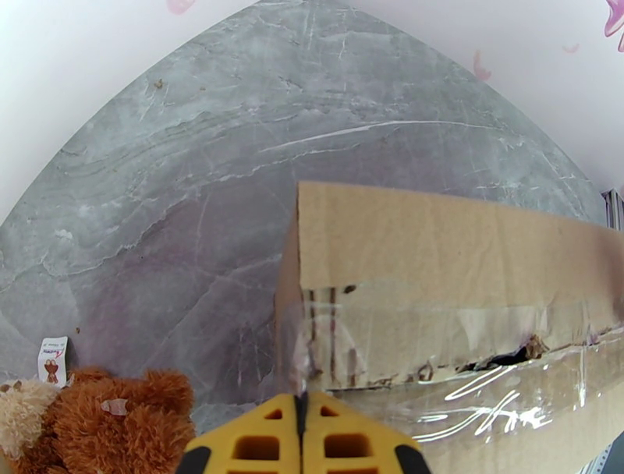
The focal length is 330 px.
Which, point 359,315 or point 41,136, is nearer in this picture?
point 359,315

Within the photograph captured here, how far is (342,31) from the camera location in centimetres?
40.0

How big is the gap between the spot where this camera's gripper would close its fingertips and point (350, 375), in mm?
15

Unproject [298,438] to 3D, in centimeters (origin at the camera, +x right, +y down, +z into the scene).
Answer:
(-0.1, 4.4, 6.5)

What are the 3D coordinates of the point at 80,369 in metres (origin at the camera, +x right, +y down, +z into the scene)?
(-0.182, 0.101, 0.202)

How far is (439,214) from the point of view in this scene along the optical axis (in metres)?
0.117

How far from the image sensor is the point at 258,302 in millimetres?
253

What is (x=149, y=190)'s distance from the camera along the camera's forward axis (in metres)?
0.274

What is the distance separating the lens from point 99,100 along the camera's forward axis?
0.291m

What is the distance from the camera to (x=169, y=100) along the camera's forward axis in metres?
0.314

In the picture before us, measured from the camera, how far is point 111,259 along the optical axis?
0.247 metres

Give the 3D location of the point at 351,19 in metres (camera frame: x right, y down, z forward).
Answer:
(0.075, -0.356, 0.420)

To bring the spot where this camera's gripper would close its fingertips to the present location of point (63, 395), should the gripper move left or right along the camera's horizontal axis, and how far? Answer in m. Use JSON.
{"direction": "left", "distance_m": 0.157}

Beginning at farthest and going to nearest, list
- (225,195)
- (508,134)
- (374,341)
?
1. (508,134)
2. (225,195)
3. (374,341)

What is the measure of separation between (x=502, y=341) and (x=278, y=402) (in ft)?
0.274

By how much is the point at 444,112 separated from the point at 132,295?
403mm

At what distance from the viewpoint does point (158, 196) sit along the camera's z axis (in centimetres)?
27.3

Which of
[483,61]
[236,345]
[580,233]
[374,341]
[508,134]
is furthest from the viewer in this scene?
[483,61]

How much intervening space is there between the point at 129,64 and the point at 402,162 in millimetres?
333

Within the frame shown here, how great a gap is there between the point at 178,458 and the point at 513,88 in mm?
658

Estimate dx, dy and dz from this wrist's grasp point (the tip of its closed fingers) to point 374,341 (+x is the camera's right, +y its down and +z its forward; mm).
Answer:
(19, -18, 7)

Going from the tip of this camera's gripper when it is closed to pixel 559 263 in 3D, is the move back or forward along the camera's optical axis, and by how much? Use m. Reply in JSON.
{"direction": "forward", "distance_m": 0.026}

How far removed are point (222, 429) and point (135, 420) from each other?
0.102 meters

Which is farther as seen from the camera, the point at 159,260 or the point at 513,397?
the point at 159,260

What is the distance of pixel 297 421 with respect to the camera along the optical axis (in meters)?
0.072

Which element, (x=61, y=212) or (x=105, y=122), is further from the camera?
(x=105, y=122)

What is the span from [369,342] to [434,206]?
2.29 inches
